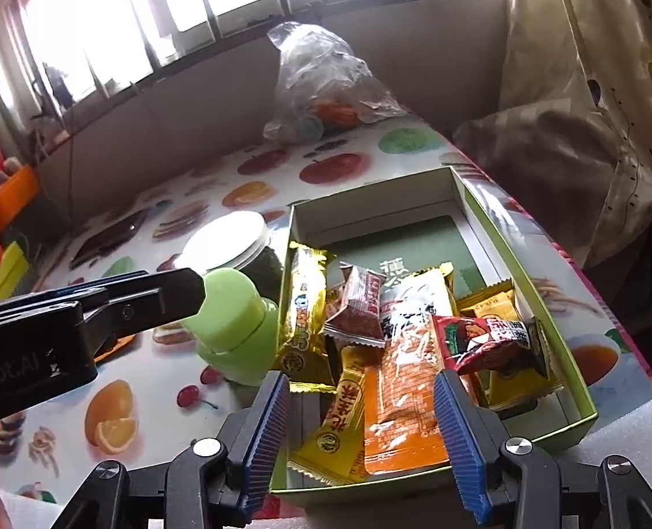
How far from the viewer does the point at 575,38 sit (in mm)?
357

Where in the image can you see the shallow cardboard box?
(521,264)

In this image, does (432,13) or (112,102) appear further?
(112,102)

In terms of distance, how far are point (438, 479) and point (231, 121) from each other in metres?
0.675

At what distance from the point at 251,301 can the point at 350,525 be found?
0.130 meters

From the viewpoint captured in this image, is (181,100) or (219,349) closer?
(219,349)

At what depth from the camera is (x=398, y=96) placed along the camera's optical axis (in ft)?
2.072

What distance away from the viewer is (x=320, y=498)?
0.442 feet

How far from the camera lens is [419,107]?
0.642 metres

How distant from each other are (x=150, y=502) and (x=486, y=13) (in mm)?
811

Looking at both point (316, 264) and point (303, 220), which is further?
point (303, 220)

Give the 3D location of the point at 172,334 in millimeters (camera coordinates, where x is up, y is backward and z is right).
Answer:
(-59, -288, -136)

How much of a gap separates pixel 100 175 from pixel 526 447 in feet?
2.754

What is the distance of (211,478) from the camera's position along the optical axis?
69mm

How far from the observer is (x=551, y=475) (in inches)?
2.18

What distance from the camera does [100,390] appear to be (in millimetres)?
262

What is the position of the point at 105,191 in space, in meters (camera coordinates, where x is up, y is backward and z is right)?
(0.168, -0.670, -0.496)

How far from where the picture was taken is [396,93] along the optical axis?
62.8 cm
